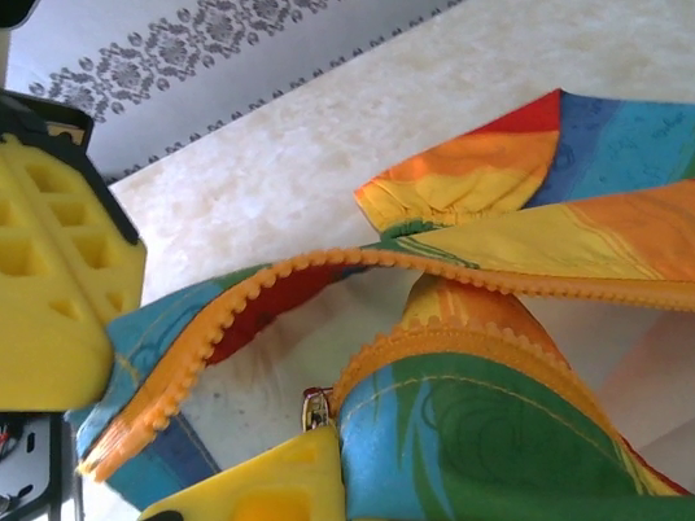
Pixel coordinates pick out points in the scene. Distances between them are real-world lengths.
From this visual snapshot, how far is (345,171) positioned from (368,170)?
2.2 cm

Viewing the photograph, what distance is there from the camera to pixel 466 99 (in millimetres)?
468

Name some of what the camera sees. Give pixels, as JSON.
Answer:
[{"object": "small metal slider", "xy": [314, 410]}]

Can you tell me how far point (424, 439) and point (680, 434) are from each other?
224mm

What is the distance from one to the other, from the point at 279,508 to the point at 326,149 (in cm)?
43.8

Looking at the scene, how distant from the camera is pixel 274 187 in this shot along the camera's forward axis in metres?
0.47

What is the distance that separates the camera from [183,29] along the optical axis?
56.9cm

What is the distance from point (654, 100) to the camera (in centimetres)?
39.4

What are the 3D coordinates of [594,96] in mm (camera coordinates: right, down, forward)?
(202, -134, 418)

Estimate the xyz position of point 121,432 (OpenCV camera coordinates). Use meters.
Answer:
(-0.043, 0.033, 0.096)

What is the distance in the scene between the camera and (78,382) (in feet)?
0.33

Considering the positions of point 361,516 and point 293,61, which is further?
point 293,61

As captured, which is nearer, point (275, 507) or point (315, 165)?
point (275, 507)

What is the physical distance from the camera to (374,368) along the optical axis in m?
0.08

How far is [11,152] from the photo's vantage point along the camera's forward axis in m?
0.12

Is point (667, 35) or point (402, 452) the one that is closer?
point (402, 452)

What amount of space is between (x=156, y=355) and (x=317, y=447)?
0.137 ft

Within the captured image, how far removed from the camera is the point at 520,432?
0.215 feet
